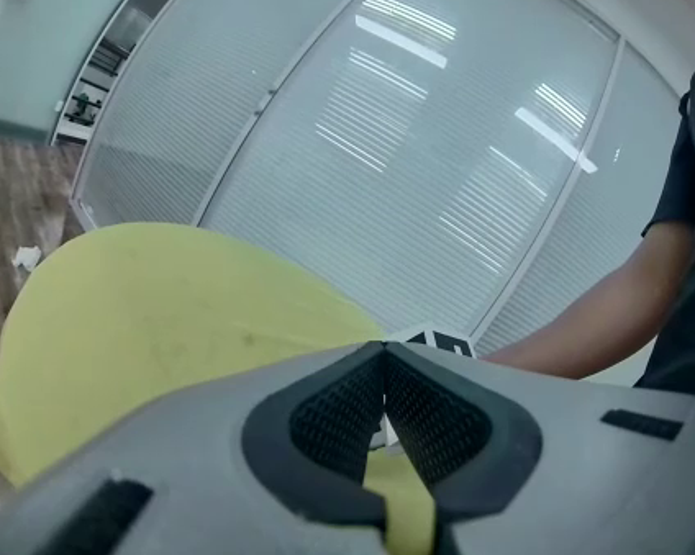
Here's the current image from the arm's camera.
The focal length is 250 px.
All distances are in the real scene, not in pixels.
The spot at pixel 538,63 lies at a distance from the spot at pixel 500,67 of about 179 millimeters.
From the lens, the spot at pixel 307,175 is about 803 millimeters away.
Measured in 3D, the distance from the spot at pixel 210,375 to the spot at pixel 548,231 is 985 millimeters.
From the look of it, the spot at pixel 210,375 is 329 millimeters from the camera.
The estimated depth of the spot at pixel 551,220 from the camera is 670 millimeters.
Looking through the camera, the spot at pixel 500,67 is about 575 millimeters away.
The range from the camera to the spot at pixel 412,323 is 851 millimeters.
The spot at pixel 307,175 lies at a distance from the spot at pixel 551,220 of about 878 millimeters.
